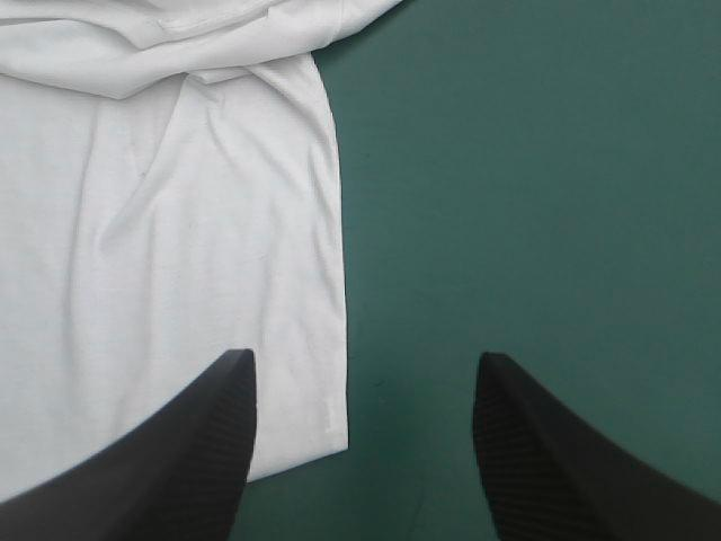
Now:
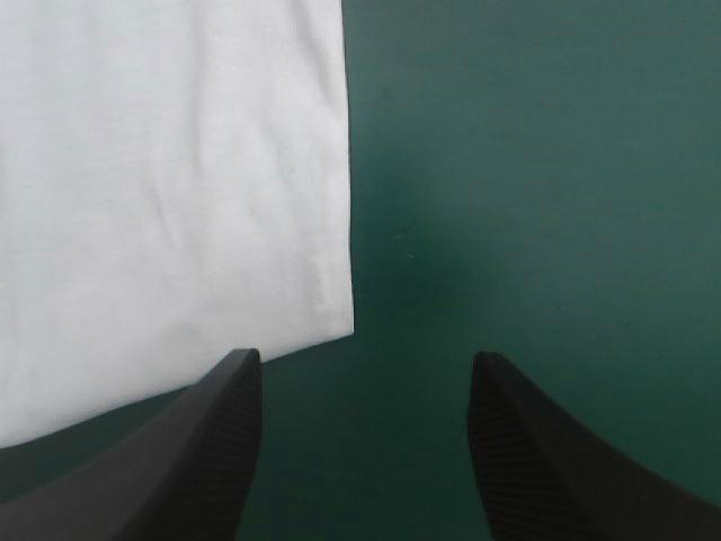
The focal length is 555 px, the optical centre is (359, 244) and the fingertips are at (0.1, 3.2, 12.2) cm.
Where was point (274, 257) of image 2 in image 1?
[302, 398]
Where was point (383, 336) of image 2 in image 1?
[365, 451]
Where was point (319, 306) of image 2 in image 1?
[327, 429]
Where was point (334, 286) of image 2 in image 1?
[336, 417]
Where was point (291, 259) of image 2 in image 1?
[312, 400]
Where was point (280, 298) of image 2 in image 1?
[305, 424]
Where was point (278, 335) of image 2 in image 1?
[303, 448]
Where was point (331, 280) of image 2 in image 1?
[335, 413]
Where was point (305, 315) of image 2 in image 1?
[319, 434]
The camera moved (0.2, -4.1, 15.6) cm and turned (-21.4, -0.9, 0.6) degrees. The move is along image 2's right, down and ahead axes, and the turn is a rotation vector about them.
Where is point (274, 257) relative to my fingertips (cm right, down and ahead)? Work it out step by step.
Same point in image 1: (302, 398)
Lens distortion: small
With the camera's turn undone = (302, 398) rotated by (21.4, 0.9, -0.6) degrees = (313, 187)
Disparity in y = 187 - 257 = -70 px
Pixels from centre = 187 - 244 = -57 px
Depth = (focal length · move down - pixels from centre · move ahead) / disparity = (555 · (-4.1) - (-57) · 15.6) / (-70) = (-2275.5 - (-889.2)) / (-70) = -1386.3 / (-70) = 19.8 cm
Right of the camera = (x - centre x) · depth / focal length = (274 - 359) · 19.8 / 555 = -3.0 cm
Down from the camera = (y - centre y) · depth / focal length = (257 - 244) · 19.8 / 555 = 0.5 cm
From the fingertips = (right, down, depth) - fingertips = (-3.0, 0.5, 19.8) - (0.1, 3.2, 12.2) = (-3.1, -2.7, 7.6) cm
Between the fingers? no
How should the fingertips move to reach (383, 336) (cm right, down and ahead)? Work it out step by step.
Same point in image 1: (365, 451)
Lens distortion: small
With the camera's turn undone = (365, 451) rotated by (21.4, 0.9, -0.6) degrees = (374, 235)
Disparity in y = 235 - 336 = -101 px
Pixels from centre = 235 - 244 = -9 px
Depth = (focal length · move down - pixels from centre · move ahead) / disparity = (555 · (-4.1) - (-9) · 15.6) / (-101) = (-2275.5 - (-140.4)) / (-101) = -2135.1 / (-101) = 21.1 cm
Right of the camera = (x - centre x) · depth / focal length = (383 - 359) · 21.1 / 555 = 0.9 cm
Down from the camera = (y - centre y) · depth / focal length = (336 - 244) · 21.1 / 555 = 3.5 cm
From the fingertips = (right, down, depth) - fingertips = (0.9, 3.5, 21.1) - (0.1, 3.2, 12.2) = (0.8, 0.3, 8.9) cm
Between the fingers? no
